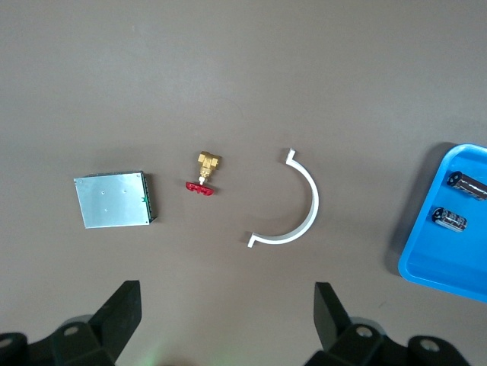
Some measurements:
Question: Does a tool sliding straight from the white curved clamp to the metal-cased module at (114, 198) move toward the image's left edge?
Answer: yes

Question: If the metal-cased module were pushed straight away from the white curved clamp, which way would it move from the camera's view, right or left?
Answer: left

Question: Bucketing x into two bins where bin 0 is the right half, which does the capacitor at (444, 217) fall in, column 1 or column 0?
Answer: column 0

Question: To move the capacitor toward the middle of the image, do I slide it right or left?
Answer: left

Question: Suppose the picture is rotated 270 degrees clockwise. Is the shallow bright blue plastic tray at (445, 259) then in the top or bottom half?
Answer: top

